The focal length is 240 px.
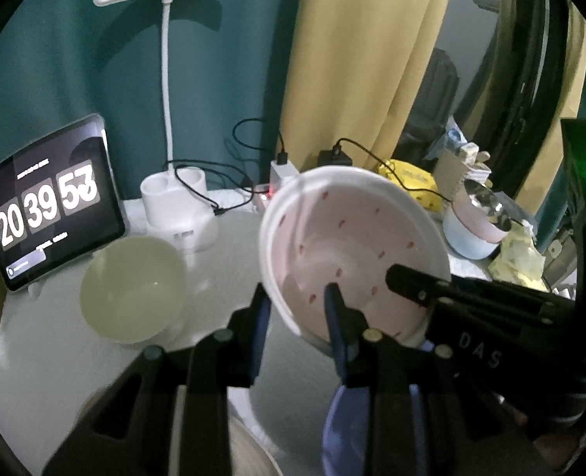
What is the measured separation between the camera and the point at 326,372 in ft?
0.683

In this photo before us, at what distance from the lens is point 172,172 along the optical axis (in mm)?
277

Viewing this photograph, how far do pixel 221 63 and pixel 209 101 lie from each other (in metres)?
0.055

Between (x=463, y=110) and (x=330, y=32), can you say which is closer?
(x=330, y=32)

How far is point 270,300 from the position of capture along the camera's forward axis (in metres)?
0.109

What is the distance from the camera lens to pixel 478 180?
37.4cm

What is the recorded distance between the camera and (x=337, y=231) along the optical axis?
0.175 meters

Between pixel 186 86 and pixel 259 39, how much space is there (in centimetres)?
11.7

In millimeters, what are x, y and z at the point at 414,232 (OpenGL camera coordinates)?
(84, 4, -151)

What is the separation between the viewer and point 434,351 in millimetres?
65

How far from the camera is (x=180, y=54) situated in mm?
191

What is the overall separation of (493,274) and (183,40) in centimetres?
56.8

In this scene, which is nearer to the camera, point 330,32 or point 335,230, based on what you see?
point 335,230

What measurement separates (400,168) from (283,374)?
1.231 ft

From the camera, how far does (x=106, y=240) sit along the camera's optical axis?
9.79 inches

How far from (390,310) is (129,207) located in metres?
0.378

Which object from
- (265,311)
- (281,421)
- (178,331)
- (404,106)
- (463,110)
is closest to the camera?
(265,311)

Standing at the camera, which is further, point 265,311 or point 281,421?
point 281,421

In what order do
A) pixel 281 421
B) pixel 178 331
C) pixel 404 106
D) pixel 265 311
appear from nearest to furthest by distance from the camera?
pixel 265 311, pixel 281 421, pixel 178 331, pixel 404 106

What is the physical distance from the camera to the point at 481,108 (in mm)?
760

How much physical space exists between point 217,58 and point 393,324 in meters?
0.331

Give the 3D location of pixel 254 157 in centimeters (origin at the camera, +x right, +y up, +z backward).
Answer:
(-6.3, 13.0, -36.6)

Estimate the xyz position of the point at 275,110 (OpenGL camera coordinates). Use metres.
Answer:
(-0.028, 0.198, -0.335)
